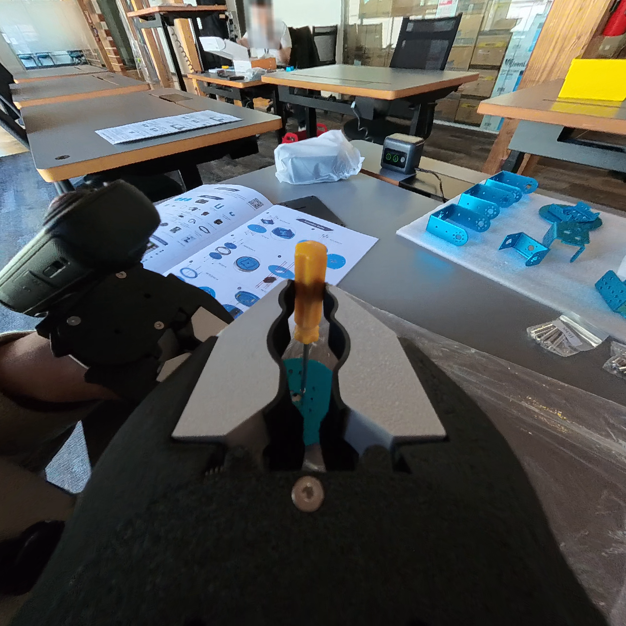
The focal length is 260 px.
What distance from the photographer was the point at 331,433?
0.694 feet

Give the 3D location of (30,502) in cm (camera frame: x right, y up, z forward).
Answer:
(-19.2, -12.9, 17.8)

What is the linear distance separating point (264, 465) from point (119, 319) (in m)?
0.144

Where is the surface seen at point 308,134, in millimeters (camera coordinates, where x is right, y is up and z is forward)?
(-35, 1526, 2249)

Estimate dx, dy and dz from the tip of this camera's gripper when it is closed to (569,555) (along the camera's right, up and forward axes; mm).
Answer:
(156, -161, 6)

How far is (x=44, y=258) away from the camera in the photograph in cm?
10.6

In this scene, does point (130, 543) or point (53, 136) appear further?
point (53, 136)

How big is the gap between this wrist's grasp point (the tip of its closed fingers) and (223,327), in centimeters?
9.2

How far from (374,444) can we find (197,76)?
3667 millimetres

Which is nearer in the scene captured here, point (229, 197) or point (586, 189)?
point (229, 197)

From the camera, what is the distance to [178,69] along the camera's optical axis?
3632 mm

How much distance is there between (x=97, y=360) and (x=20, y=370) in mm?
88

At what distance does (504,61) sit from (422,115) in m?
2.655

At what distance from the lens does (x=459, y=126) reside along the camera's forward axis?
3.511 metres

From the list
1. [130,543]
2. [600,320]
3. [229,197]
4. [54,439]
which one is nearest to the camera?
[130,543]

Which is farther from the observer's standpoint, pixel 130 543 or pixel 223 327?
pixel 223 327

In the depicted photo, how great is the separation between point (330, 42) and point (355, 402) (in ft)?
18.901

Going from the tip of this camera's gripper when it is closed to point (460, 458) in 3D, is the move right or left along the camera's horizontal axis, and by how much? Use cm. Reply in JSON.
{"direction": "right", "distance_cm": 3.4}

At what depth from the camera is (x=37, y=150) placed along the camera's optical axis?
78.8 centimetres

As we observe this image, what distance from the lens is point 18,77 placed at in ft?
7.988

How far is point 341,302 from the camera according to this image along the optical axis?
0.377ft

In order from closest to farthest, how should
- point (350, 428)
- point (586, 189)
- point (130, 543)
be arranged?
1. point (130, 543)
2. point (350, 428)
3. point (586, 189)

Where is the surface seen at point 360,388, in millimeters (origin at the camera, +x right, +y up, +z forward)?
(14, -22, 75)

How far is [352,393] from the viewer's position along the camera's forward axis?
2.92 inches

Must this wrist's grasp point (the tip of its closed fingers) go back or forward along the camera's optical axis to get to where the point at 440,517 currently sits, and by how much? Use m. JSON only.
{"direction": "back", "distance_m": 0.106}

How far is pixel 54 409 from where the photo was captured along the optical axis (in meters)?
0.196

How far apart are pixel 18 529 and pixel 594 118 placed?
1.402 m
